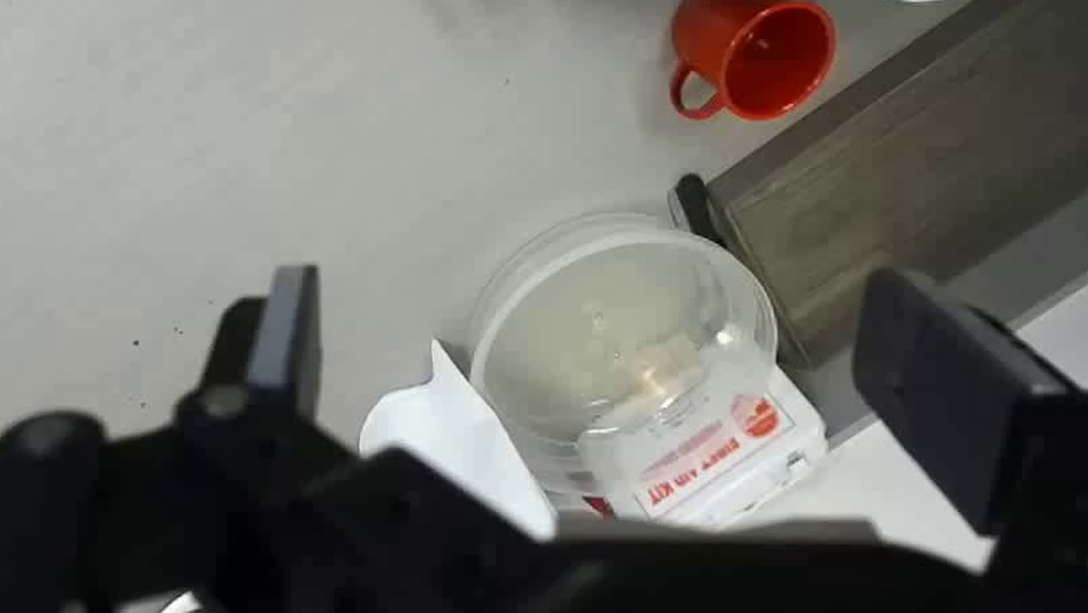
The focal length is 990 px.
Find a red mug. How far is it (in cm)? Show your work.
Position in the image: (754, 36)
Endpoints: (673, 45), (834, 48)
Apparent size = √((834 − 673)² + (48 − 45)²) = 161 px
Physical size ≈ 11.5 cm
Depth = focal length × physical size ÷ apparent size = 990 × 11.5 ÷ 161 = 70.7 cm
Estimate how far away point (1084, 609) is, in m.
0.08
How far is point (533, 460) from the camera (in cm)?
88.1
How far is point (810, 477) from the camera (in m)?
0.90
